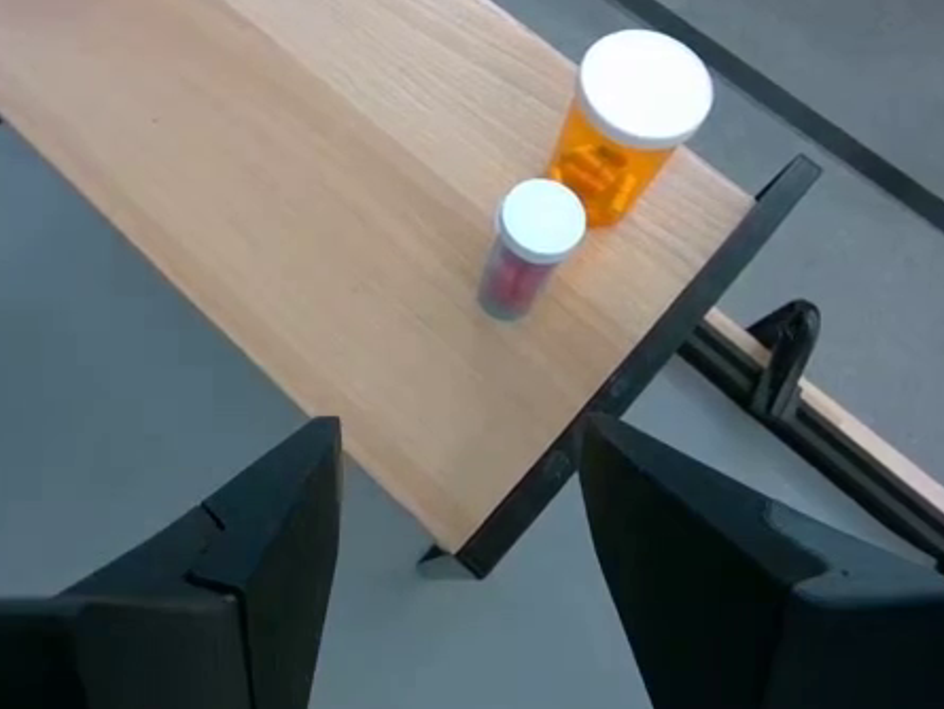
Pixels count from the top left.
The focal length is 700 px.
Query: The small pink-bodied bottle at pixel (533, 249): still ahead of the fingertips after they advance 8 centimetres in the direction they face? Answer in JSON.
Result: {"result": true}
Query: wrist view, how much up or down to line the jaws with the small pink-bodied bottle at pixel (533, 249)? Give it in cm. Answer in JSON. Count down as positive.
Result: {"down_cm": -0.7}
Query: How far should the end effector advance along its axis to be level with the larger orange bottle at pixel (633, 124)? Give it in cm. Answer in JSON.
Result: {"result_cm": 13.5}
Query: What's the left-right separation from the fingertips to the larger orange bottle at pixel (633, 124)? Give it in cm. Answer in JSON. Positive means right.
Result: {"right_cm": 6.1}
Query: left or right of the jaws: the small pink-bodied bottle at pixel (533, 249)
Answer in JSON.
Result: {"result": "right"}
